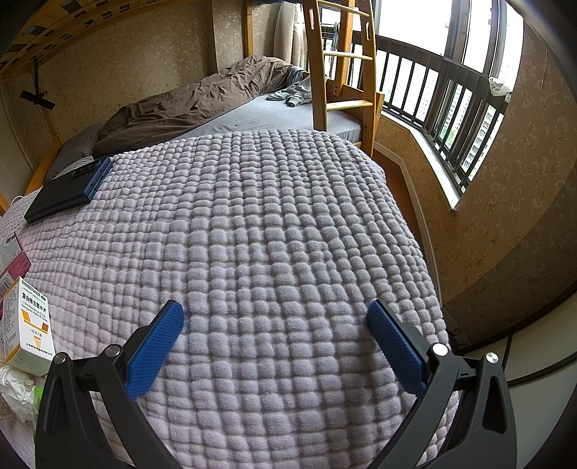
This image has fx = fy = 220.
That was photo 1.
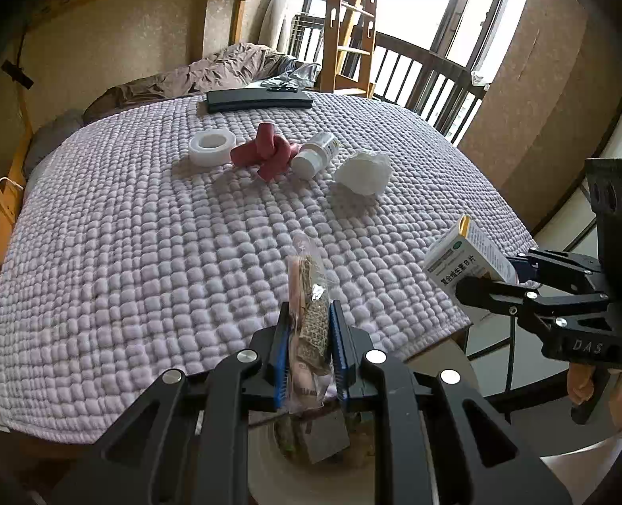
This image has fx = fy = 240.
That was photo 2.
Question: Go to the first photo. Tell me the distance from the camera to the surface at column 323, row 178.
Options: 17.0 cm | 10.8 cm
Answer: 17.0 cm

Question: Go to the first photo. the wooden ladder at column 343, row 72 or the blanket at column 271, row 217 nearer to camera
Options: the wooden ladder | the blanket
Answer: the blanket

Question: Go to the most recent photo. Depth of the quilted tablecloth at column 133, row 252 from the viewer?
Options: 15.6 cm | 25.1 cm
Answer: 15.6 cm

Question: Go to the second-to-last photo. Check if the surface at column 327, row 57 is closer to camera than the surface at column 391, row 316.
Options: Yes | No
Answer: No

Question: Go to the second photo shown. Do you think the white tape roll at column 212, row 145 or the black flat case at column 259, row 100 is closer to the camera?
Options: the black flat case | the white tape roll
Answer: the white tape roll

